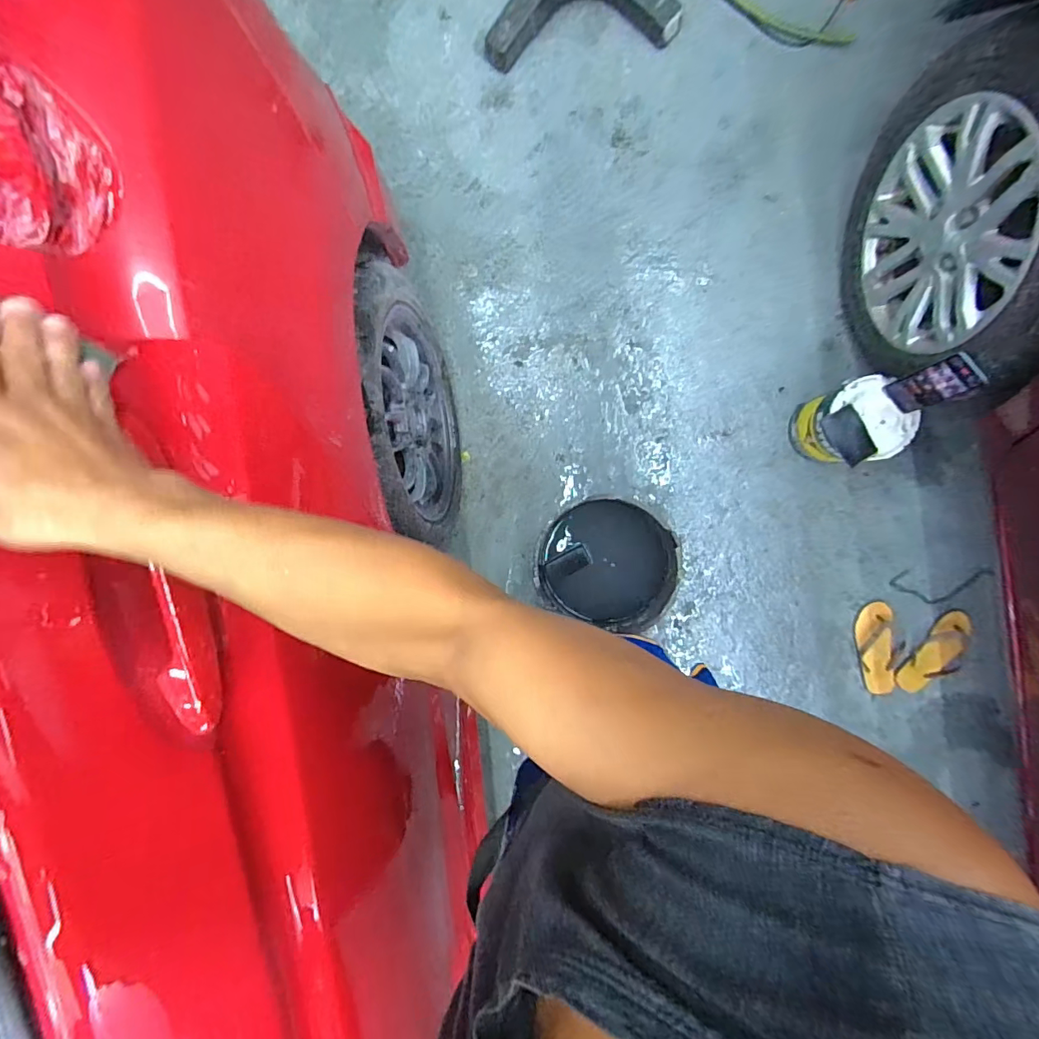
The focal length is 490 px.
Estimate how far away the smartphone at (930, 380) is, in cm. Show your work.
Opposite edges: (895, 404), (980, 368)
Physical size across the view ≈ 17.3 cm
Size in the image = √((980 - 895)² + (404 - 368)²) = 92 px
Depth = focal length · physical size / size in the image = 490 · 17.3 / 92 = 92.1 cm
